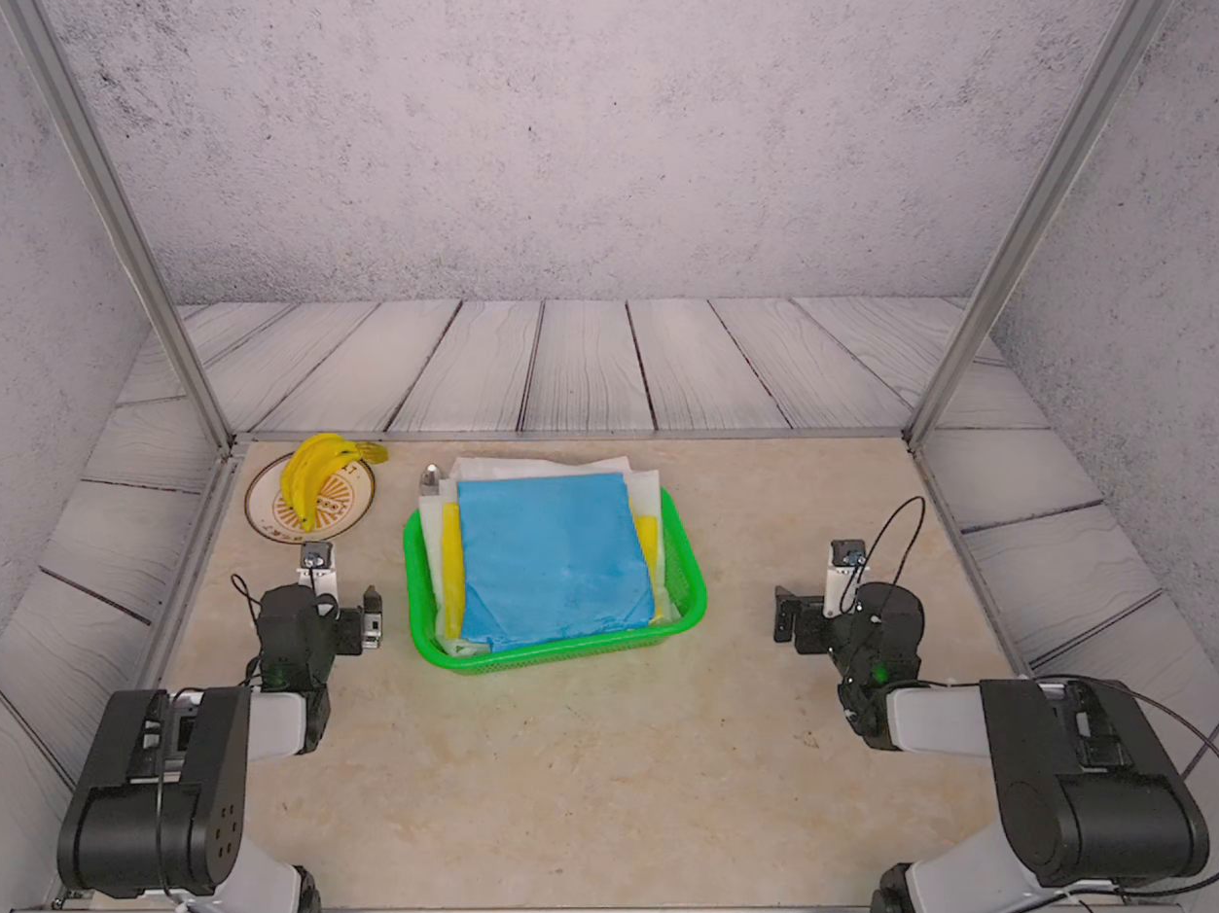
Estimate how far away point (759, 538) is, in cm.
110.3
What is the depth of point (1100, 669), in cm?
88.9
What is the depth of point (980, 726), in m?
0.522
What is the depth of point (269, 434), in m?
1.275
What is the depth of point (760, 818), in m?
0.846
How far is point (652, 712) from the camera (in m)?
0.918
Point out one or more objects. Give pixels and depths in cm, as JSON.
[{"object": "yellow banana bunch", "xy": [314, 457], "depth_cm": 112.4}, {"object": "round patterned plate", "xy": [345, 499], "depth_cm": 114.6}]
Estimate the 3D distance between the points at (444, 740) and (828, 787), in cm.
46.0
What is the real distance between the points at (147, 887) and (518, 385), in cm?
87.8
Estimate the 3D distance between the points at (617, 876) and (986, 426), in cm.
83.4
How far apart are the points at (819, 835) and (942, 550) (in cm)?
48.3
